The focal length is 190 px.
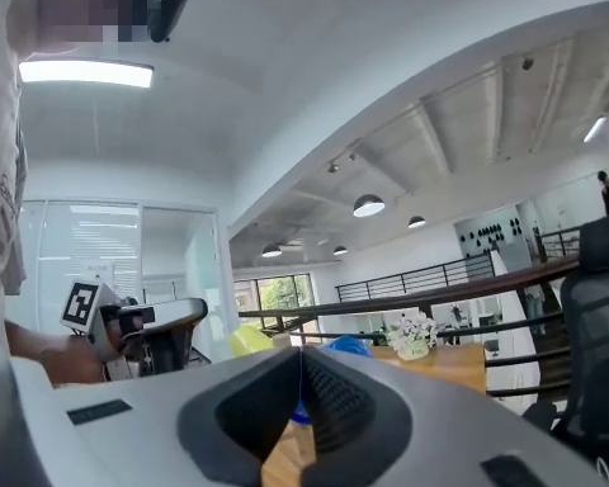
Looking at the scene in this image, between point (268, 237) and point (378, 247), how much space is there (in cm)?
387.1

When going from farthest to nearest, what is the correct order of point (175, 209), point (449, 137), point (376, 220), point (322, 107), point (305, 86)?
point (376, 220) > point (449, 137) > point (175, 209) > point (305, 86) > point (322, 107)

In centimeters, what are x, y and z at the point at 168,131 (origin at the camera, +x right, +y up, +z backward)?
(-191.6, 161.1, -216.4)

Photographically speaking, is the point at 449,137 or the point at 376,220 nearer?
the point at 449,137

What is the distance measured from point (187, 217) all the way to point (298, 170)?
5.393 ft

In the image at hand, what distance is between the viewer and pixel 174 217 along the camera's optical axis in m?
2.163

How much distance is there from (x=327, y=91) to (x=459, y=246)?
6117 mm

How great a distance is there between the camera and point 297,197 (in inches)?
200.19

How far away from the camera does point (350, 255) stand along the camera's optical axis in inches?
283.79

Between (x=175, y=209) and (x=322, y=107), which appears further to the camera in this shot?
(x=175, y=209)

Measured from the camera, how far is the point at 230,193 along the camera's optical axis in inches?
104.43

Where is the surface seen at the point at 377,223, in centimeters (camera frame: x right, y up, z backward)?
(260.4, 71.9, -657.0)

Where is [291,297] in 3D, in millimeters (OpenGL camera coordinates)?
(-490, -1976, -6800)

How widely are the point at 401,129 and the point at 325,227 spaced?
407.7cm

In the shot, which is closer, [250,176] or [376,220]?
[250,176]

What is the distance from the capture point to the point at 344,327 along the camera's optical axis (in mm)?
6767

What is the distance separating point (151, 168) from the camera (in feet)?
6.582

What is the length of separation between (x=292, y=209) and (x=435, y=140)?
13.728 ft

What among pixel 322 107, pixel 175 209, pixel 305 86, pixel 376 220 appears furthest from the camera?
pixel 376 220

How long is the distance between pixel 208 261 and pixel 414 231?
240.46 inches

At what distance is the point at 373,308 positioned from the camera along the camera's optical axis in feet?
3.572

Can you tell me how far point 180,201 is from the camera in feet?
7.110

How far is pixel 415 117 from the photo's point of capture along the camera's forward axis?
9.725 ft
